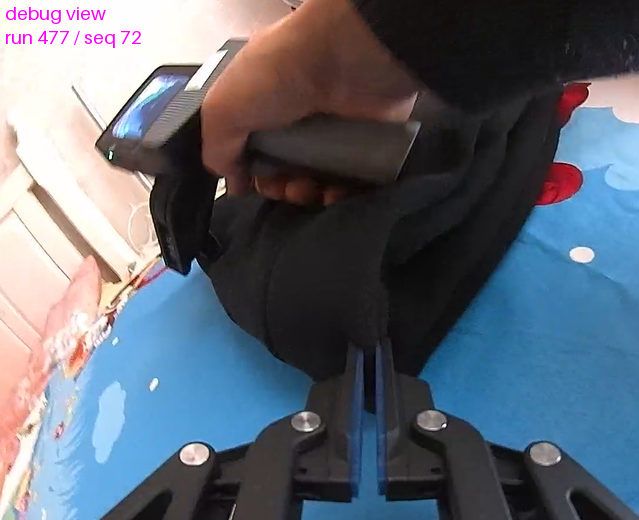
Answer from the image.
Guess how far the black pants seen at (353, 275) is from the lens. 12.2 cm
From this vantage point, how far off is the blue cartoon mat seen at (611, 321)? 11.2 cm
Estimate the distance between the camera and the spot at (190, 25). 77.0 cm
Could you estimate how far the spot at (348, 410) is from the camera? 8.5 cm
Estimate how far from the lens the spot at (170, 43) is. 77.2 cm
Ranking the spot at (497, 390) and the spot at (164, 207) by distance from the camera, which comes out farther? The spot at (164, 207)
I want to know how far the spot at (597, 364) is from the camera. 10.6 cm
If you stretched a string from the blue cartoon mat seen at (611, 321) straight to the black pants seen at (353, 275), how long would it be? 11.1 cm
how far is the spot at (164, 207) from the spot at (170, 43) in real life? 83.0 cm
